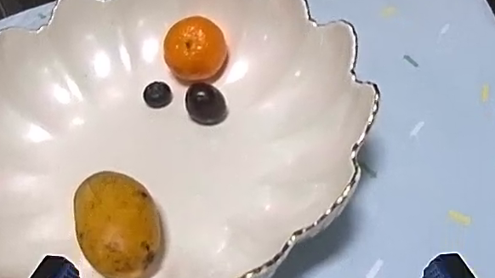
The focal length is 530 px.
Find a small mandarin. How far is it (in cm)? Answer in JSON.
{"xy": [192, 49], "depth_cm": 37.1}
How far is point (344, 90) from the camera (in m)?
0.314
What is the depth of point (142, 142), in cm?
36.2
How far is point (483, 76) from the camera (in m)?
0.368
